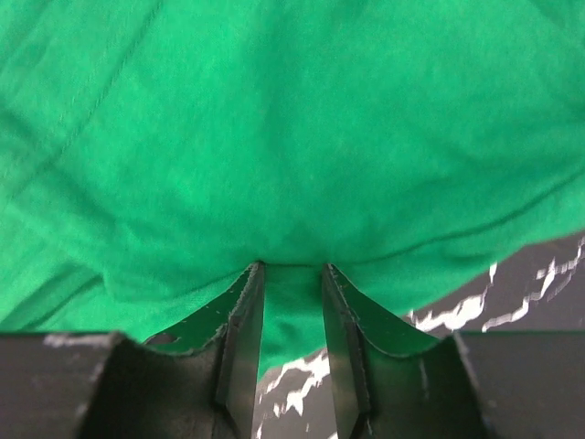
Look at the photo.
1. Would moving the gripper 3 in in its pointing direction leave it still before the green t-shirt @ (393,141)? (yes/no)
no
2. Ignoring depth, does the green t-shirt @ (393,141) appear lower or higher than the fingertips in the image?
higher
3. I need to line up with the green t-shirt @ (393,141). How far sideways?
40 mm to the right
